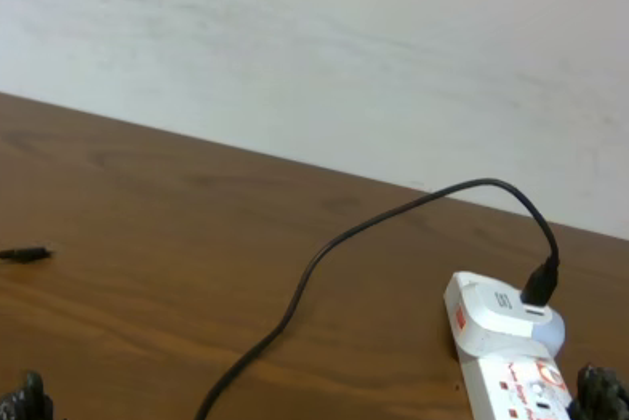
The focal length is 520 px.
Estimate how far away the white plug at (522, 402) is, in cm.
33.0
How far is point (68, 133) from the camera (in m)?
0.569
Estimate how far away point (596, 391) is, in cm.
8.7
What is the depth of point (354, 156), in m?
0.608
